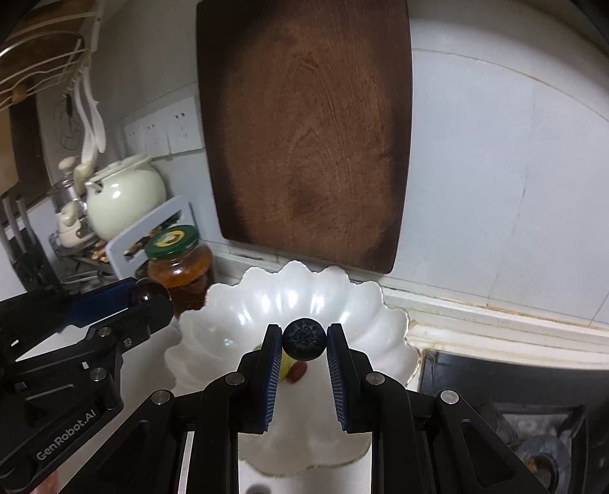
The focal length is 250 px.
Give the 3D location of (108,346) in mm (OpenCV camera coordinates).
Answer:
(-81, 39, 73)

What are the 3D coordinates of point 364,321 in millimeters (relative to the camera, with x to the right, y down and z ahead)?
(80, 99, 318)

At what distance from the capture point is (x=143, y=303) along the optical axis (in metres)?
0.116

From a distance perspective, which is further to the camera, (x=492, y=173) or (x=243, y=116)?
(x=243, y=116)

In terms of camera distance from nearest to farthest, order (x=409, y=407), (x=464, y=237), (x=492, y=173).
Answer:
(x=409, y=407)
(x=492, y=173)
(x=464, y=237)

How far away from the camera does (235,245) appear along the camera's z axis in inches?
17.27

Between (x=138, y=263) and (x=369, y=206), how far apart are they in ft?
1.080

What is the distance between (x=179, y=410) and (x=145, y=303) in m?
0.073

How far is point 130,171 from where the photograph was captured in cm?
31.6

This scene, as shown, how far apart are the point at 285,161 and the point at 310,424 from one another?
0.982 ft

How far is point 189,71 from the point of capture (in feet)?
0.941

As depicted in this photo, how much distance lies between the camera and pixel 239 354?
0.305 metres

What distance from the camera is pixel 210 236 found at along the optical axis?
0.457m

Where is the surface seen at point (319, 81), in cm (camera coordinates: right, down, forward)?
(1.5, -17.2, 21.6)

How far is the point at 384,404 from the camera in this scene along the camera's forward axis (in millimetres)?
61

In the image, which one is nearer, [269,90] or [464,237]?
[269,90]

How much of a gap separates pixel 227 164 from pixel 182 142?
4.93 inches

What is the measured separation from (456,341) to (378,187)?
24.7cm

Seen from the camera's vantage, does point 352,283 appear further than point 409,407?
Yes

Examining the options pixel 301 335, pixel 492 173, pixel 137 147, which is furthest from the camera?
pixel 137 147

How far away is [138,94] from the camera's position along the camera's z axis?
34.4 cm

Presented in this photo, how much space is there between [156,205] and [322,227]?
0.932 ft

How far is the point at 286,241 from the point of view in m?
0.341
